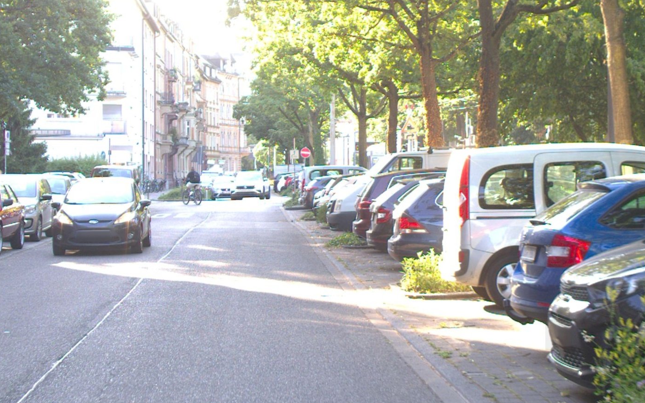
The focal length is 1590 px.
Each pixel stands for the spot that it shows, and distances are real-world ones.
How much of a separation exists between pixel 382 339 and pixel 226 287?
6503mm

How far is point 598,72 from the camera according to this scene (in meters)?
46.5

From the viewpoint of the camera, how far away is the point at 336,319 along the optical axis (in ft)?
56.1

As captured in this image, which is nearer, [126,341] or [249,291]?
[126,341]

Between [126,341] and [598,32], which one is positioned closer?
[126,341]

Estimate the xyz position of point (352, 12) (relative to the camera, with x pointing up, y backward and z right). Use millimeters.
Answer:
(5280, -44625, 856)

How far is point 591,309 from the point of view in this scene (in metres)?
10.1

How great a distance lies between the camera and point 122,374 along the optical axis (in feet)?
40.5

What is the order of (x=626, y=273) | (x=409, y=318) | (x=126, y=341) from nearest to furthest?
(x=626, y=273) → (x=126, y=341) → (x=409, y=318)

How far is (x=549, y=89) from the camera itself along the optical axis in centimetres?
5268

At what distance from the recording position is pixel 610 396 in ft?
29.3

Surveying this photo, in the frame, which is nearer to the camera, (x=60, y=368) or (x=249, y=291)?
(x=60, y=368)

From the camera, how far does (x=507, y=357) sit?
13.3m

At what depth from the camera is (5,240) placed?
96.4 ft

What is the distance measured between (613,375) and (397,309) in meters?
9.70

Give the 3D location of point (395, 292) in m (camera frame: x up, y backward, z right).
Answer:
(-1.18, -20.77, 0.94)

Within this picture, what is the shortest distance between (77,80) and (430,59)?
14899 millimetres

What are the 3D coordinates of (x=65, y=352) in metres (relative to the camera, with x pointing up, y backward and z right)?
(-1.29, -13.65, -2.22)

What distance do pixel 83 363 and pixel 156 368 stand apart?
824 millimetres

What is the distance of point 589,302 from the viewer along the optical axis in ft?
33.2

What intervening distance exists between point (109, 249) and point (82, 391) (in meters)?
20.3

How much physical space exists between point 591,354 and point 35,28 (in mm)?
47246

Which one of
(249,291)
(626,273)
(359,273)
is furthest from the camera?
(359,273)
